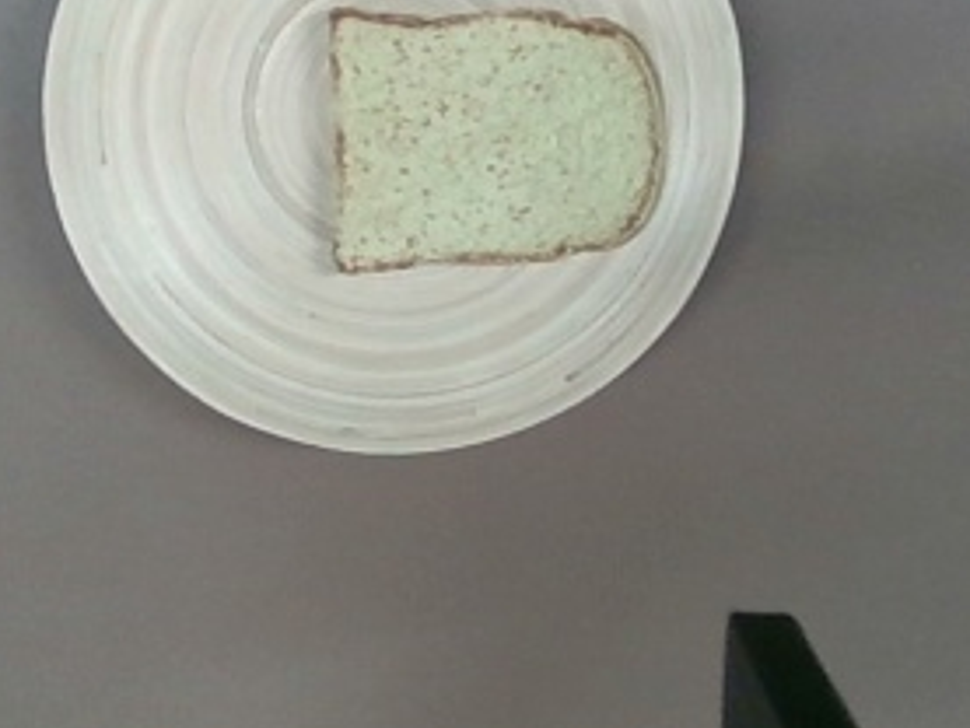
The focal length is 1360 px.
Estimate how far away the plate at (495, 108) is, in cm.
59.3
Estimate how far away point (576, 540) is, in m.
0.661
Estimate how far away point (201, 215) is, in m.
0.611
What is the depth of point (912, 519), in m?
0.667
